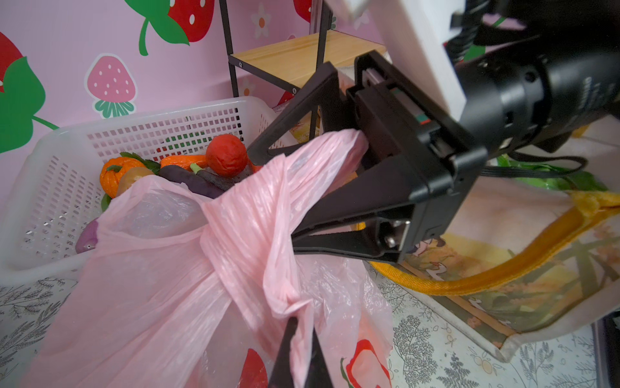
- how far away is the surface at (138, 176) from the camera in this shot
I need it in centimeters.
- Estimated at 31.9 cm.
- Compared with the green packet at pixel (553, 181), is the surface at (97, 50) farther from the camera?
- yes
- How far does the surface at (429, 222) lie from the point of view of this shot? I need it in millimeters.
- Looks like 98 mm.
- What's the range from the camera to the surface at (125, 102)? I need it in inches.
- I'd estimate 15.3 in.
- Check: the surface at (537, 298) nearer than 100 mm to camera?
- no
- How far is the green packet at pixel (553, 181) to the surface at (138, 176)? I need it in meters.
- My estimate is 0.522 m.
